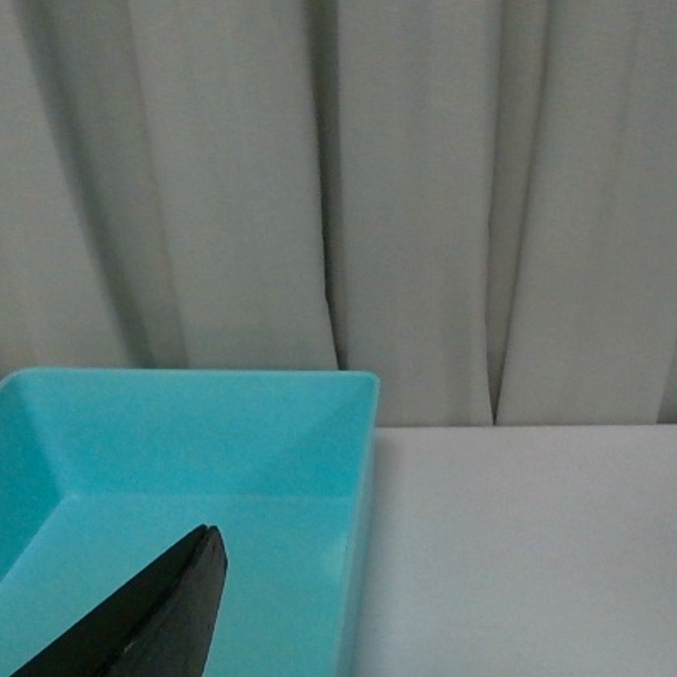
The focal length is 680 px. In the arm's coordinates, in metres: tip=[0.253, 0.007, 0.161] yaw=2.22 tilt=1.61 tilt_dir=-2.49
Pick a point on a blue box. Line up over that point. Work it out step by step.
Blue box: at (102, 460)
Going straight down, the gripper lands: below the picture
Error right in the picture ≈ -0.228 m
Error up in the picture ≈ 0.311 m
Picture right, in the arm's axes = (cos(yaw), sin(yaw)) = (cos(2.22), sin(2.22)) = (-0.605, 0.797)
Picture up, in the arm's axes = (-sin(yaw), cos(yaw)) = (-0.797, -0.605)
Move = error right · picture right + error up · picture up = -0.228 · (-0.605, 0.797) + 0.311 · (-0.797, -0.605) = (-0.110, -0.370) m
Goal = tip + move = (0.253, 0.007) + (-0.110, -0.370) = (0.143, -0.363) m
Distance to move = √((-0.110)² + (-0.370)²) = 0.386 m
Lined up before moving (within 0.02 m)? 0.386 ≥ 0.02, so no
